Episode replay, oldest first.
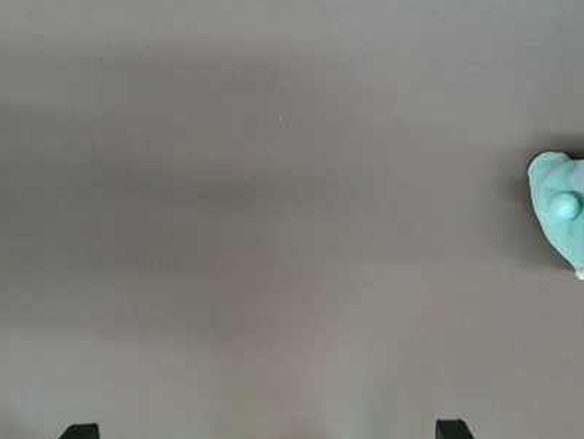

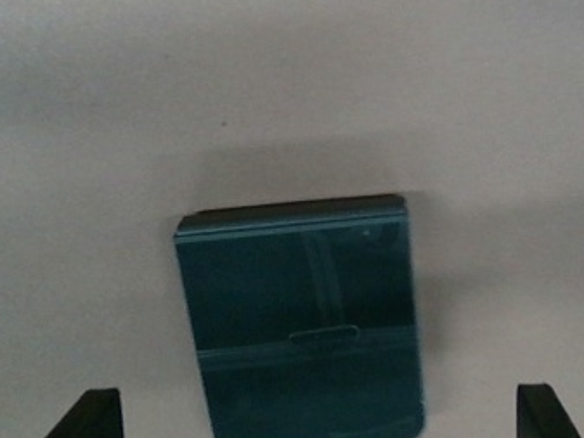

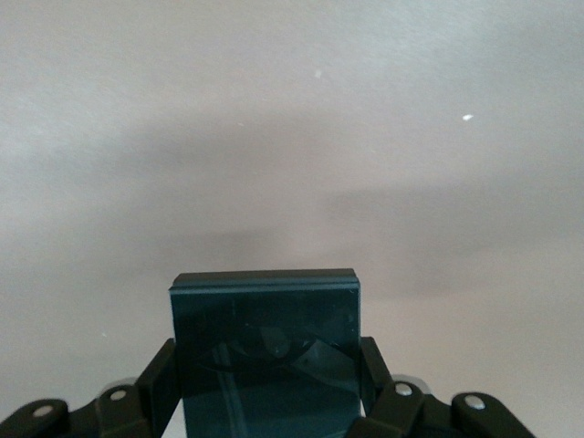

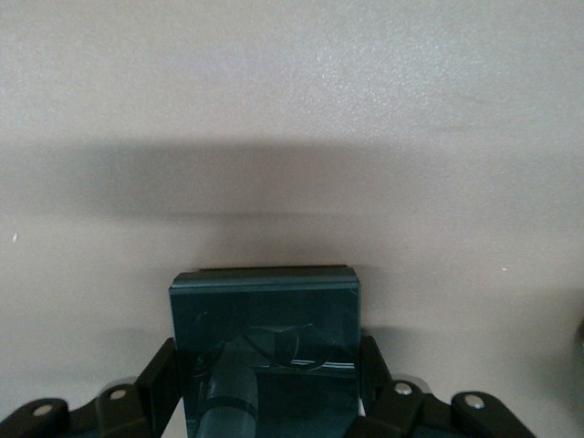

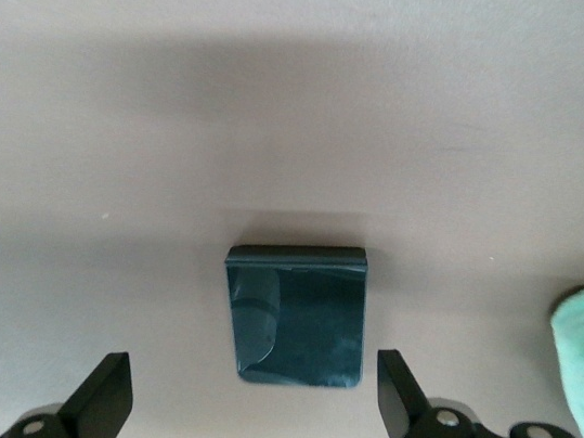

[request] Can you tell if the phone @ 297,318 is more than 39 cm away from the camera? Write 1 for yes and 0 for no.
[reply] 0
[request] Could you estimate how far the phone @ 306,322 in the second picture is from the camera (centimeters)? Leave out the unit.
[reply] 21.4
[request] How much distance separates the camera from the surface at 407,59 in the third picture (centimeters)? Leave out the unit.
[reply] 21.1
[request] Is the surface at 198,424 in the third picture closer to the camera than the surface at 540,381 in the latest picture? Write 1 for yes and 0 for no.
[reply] 1
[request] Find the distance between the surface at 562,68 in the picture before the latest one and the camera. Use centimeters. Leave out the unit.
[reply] 12.1
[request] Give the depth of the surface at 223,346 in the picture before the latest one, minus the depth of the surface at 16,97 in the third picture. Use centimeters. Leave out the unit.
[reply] -8.8
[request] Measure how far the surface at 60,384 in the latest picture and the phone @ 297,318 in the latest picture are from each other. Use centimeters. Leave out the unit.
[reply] 18.4
